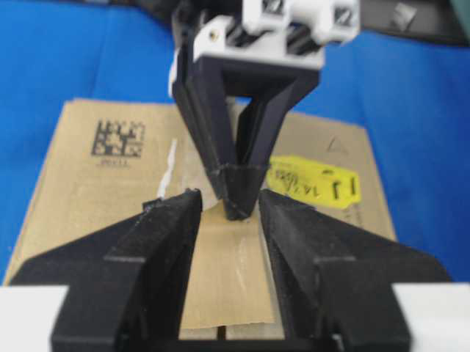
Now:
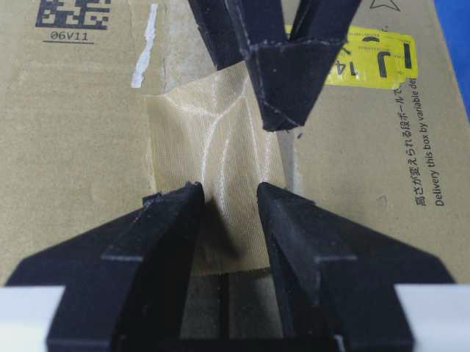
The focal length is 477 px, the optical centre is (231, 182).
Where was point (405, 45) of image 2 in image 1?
[352, 178]
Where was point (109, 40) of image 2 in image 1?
[142, 165]
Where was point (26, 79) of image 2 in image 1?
[83, 191]
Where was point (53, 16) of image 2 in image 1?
[103, 148]
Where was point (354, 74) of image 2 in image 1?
[316, 195]
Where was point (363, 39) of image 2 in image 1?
[322, 172]
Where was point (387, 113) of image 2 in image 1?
hidden
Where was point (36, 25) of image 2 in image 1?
[91, 154]
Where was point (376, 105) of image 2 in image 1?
hidden
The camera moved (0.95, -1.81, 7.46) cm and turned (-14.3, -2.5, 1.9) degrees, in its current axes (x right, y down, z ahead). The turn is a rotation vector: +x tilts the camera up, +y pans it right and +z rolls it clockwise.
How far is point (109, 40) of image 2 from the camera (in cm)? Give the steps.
Same point in image 1: (142, 165)
Lens distortion: small
Corrected for the turn = (142, 165) rotated by (14.3, 2.5, -1.9) degrees = (158, 46)
Shift in x = 158 - 109 = 49 px
Pixels from centre = 158 - 231 = -73 px
Depth = (focal length * move right - pixels from centre * move ahead) / shift = (477 * 0.95 - (-73) * 7.46) / 49 = (453.15 - (-544.58)) / 49 = 997.73 / 49 = 20.4 cm
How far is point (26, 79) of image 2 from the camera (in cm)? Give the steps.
Same point in image 1: (83, 191)
Lens distortion: small
Corrected for the turn = (83, 191) rotated by (14.3, 2.5, -1.9) degrees = (101, 75)
Shift in x = 101 - 26 = 75 px
Pixels from centre = 101 - 231 = -130 px
Depth = (focal length * move right - pixels from centre * move ahead) / shift = (477 * 0.95 - (-130) * 7.46) / 75 = (453.15 - (-969.8)) / 75 = 1422.95 / 75 = 19.0 cm
